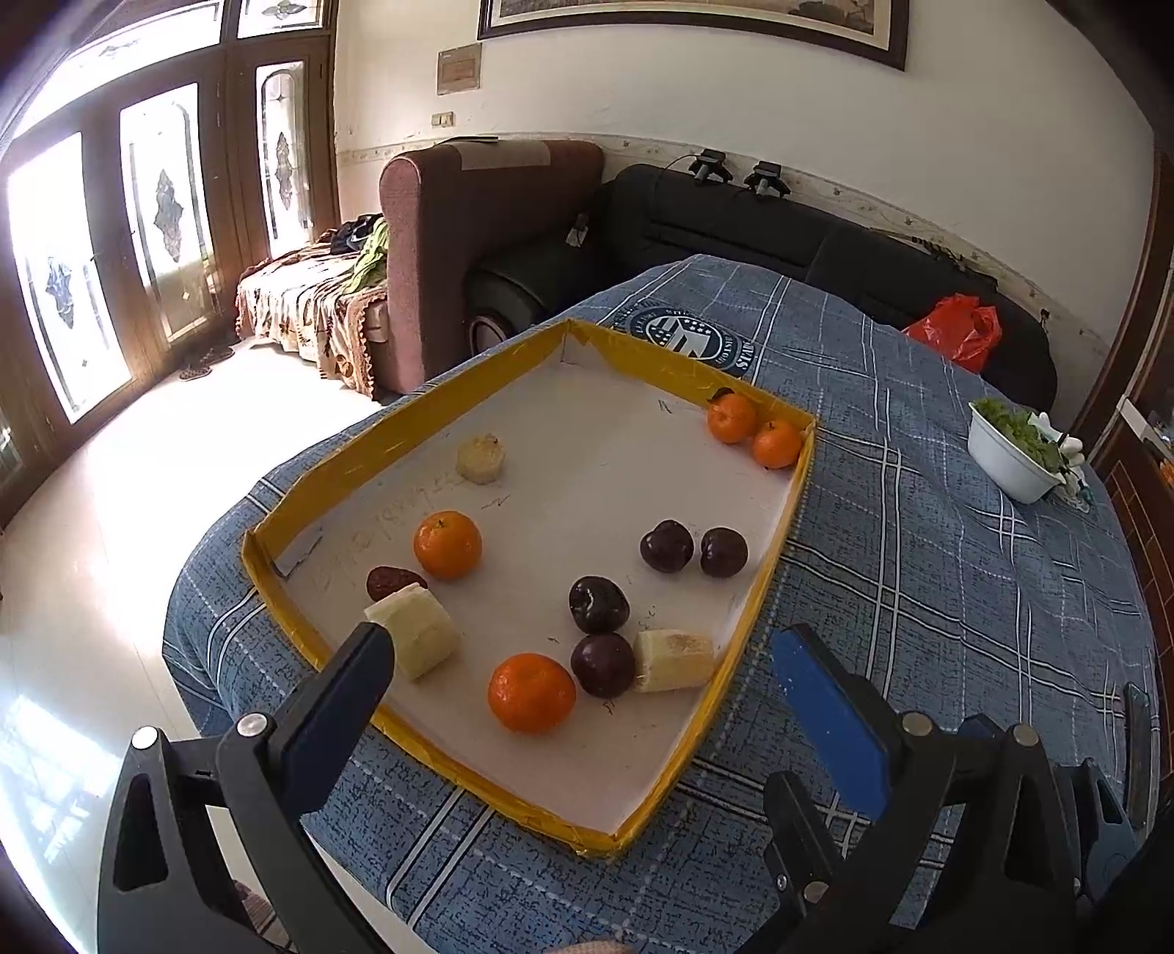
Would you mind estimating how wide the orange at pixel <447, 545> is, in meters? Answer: 0.036 meters
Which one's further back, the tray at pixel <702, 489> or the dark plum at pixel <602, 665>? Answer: the tray
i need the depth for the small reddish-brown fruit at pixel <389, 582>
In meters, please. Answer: 0.204 meters
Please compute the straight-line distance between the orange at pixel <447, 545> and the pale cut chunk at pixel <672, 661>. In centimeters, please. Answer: 12.0 centimeters
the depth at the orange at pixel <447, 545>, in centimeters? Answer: 21.6 centimeters
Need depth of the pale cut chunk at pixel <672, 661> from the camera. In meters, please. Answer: 0.180 meters
